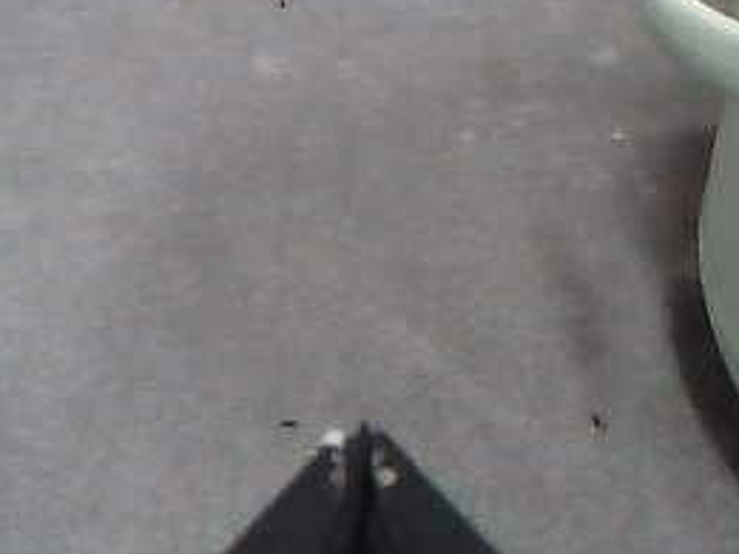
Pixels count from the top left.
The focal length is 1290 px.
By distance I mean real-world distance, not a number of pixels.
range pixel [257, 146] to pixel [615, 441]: 165 mm
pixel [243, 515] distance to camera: 280 mm
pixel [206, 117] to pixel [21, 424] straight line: 151 mm
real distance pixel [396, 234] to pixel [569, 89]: 105 mm
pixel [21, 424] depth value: 305 mm
